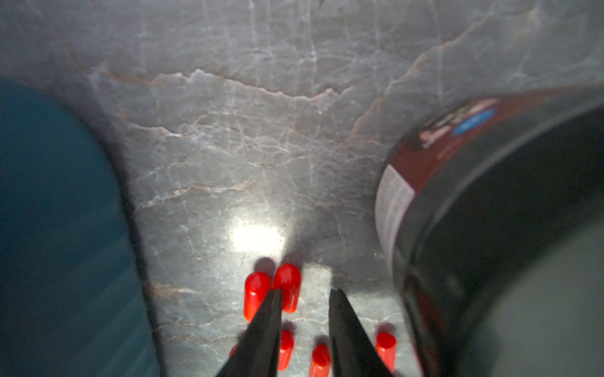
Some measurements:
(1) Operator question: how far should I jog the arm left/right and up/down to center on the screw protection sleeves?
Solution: 0.008 m left, 0.007 m up
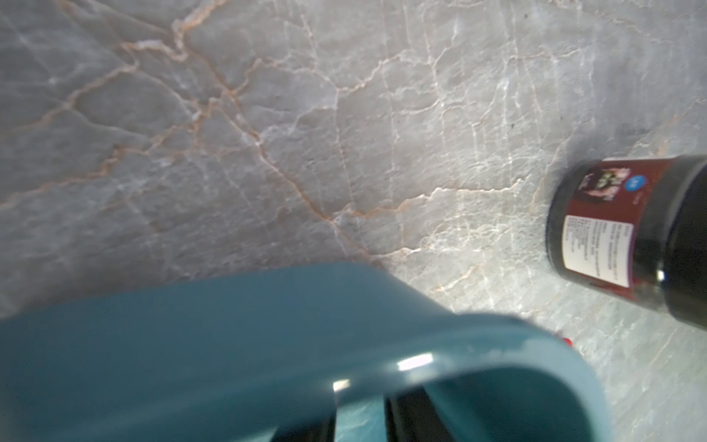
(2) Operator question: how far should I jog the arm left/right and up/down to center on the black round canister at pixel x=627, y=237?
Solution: 0.116 m right, 0.033 m up
